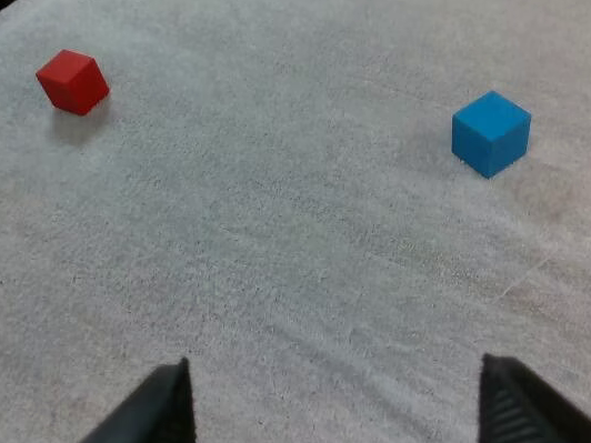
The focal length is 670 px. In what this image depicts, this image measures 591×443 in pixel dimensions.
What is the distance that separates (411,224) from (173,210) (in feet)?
0.61

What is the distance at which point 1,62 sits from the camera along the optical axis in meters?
0.70

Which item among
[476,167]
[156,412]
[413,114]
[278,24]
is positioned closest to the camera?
[156,412]

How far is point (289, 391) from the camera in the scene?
42.3 cm

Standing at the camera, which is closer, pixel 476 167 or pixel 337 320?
pixel 337 320

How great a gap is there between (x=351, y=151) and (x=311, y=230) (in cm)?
8.7

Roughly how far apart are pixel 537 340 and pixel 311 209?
187 mm

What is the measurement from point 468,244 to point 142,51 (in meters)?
0.39

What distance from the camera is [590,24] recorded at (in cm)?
61.2

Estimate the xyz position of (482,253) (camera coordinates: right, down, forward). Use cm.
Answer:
(13.0, 2.2, 46.9)

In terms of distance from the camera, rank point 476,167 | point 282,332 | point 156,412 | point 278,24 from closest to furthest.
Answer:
point 156,412, point 282,332, point 476,167, point 278,24

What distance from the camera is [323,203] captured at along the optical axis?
0.52 meters

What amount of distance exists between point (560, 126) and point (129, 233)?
0.35 m

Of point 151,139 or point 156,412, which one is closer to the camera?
point 156,412

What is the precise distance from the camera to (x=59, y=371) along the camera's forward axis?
1.495 ft

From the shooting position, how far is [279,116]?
591mm

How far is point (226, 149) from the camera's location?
57.3 cm

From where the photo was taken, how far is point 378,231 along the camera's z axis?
49.4 centimetres

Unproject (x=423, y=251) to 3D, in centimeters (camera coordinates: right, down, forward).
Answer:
(9.1, 2.1, 47.7)

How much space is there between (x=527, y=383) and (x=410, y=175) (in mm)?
428

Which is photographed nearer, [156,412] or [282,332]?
[156,412]

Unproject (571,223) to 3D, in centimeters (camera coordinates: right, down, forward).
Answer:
(19.3, 0.2, 47.5)

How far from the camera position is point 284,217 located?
515mm
